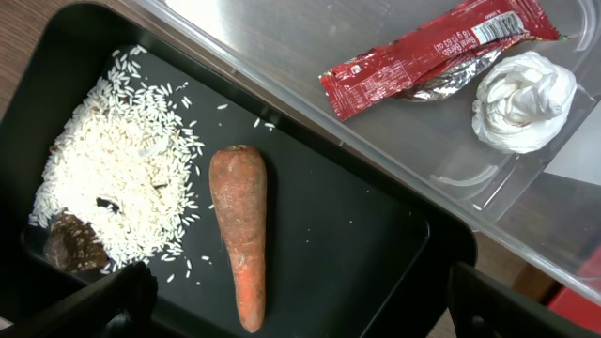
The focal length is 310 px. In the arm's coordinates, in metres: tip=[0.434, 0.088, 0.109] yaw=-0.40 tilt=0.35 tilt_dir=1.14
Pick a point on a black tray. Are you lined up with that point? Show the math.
Black tray: at (357, 245)
Going straight down, the gripper lands at: (297, 202)
Offset right in the picture ≈ 0.043 m
Offset up in the picture ≈ -0.032 m
Picture right, in the arm's axes = (cos(yaw), sin(yaw)) = (cos(-0.40), sin(-0.40)) = (0.921, -0.389)
Picture up, in the arm's axes = (-sin(yaw), cos(yaw)) = (0.389, 0.921)
Move = offset right × picture right + offset up × picture up = 0.043 × (0.921, -0.389) + (-0.032) × (0.389, 0.921) = (0.027, -0.046) m
Goal = tip + move = (0.434, 0.088) + (0.027, -0.046) = (0.461, 0.042) m
Length of the move = √(0.027² + (-0.046)²) = 0.053 m
Lined up (within 0.02 m)? 0.053 ≥ 0.02, so no
